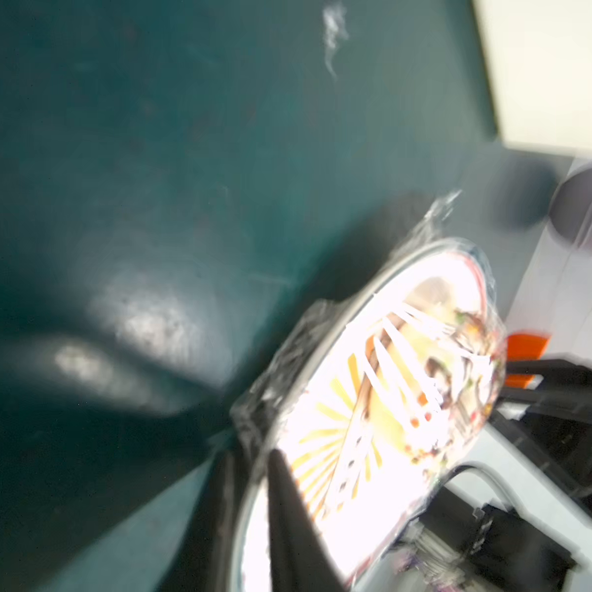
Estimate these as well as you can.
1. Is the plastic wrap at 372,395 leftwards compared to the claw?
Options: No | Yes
No
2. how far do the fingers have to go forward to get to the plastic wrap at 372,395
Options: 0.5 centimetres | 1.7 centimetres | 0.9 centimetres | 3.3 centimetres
3.3 centimetres
